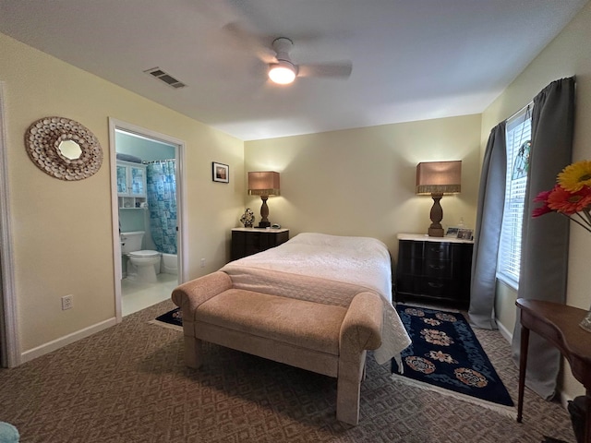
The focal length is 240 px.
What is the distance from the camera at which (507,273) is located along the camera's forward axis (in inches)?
92.4

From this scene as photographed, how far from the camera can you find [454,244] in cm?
279

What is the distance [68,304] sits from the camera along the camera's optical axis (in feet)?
6.93

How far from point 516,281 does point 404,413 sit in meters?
1.65

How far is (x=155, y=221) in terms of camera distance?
4.59m

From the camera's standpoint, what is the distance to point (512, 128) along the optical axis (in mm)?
2303

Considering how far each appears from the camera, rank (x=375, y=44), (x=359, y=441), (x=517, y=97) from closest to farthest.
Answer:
(x=359, y=441) < (x=375, y=44) < (x=517, y=97)

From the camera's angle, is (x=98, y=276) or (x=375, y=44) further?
(x=98, y=276)

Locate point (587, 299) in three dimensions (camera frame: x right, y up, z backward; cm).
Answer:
(167, -44, -134)

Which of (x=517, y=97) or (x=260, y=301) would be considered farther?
(x=517, y=97)

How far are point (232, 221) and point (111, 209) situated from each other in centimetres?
191

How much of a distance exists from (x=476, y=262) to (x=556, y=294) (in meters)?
1.00

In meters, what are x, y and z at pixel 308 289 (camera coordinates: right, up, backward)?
(0.10, -0.53, -1.84)

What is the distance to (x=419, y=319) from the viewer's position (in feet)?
8.42

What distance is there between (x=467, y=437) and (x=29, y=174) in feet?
11.3

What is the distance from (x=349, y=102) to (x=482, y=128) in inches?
71.0

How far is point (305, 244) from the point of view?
338 cm

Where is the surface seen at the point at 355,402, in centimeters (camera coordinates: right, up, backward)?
(34, -102, -132)

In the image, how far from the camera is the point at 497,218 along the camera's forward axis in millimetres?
2365

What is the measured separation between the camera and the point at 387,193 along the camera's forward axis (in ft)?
11.4

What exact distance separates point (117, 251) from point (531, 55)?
163 inches

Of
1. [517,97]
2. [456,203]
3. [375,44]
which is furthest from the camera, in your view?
[456,203]

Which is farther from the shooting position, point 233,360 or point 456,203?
point 456,203
